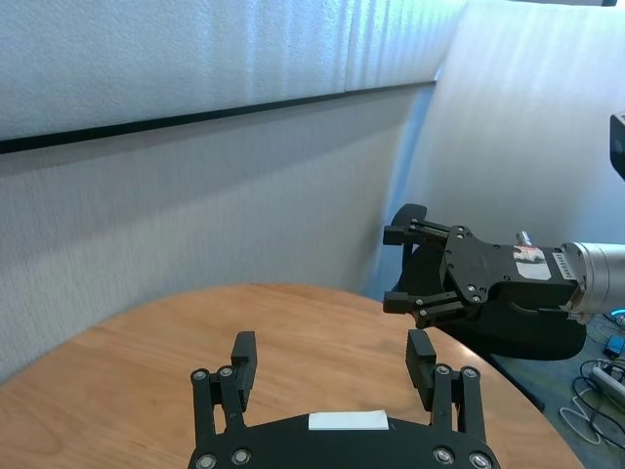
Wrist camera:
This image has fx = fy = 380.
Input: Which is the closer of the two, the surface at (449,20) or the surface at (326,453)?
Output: the surface at (326,453)
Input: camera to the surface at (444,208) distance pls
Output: about 138.2 cm
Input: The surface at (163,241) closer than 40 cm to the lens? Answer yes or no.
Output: no
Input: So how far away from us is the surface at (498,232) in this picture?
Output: about 133.1 cm
